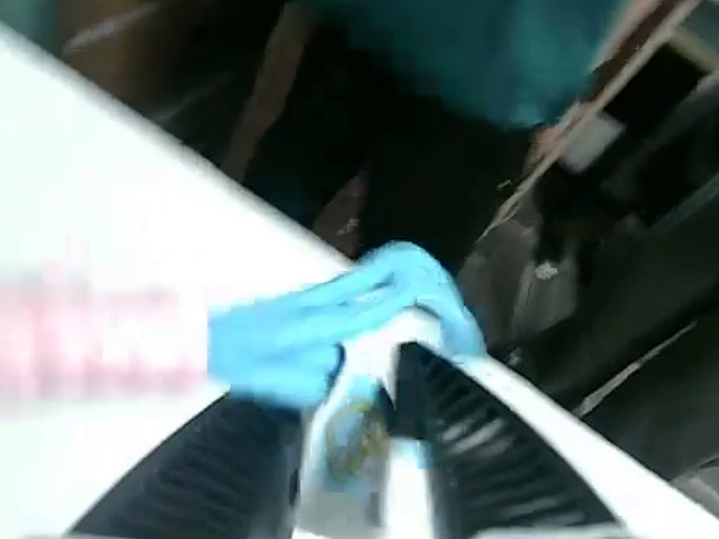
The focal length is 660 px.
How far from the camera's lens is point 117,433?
305 mm

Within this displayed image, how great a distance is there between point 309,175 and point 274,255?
45.4 cm

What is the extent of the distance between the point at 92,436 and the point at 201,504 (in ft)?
0.772

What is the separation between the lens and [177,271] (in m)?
0.369

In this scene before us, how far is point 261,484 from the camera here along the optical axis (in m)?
0.093

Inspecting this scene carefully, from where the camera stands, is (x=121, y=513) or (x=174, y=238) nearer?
(x=121, y=513)

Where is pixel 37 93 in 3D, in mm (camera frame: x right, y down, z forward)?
(-192, -105, 401)

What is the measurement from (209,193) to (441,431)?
1.108 ft

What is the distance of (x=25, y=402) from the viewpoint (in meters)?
0.296

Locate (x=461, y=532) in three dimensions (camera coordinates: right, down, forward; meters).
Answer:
(0.012, 0.032, 0.080)

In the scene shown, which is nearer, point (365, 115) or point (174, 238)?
point (174, 238)

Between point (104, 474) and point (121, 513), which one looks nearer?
point (121, 513)

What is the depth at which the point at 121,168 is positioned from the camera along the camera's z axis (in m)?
0.395

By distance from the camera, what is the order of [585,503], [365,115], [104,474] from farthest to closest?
[365,115] > [104,474] > [585,503]

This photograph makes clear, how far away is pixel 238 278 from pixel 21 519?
162 millimetres

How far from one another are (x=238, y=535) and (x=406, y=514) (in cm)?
28.3

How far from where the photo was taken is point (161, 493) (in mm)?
91

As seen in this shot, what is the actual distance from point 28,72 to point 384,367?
0.281 metres

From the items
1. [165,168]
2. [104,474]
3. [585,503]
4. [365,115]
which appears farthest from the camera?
[365,115]

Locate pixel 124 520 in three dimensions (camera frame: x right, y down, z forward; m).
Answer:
(-0.030, 0.032, 0.085)

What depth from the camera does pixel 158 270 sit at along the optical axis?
0.365 metres

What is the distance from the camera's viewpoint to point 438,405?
4.32 inches

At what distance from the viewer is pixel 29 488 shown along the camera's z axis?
0.276 meters
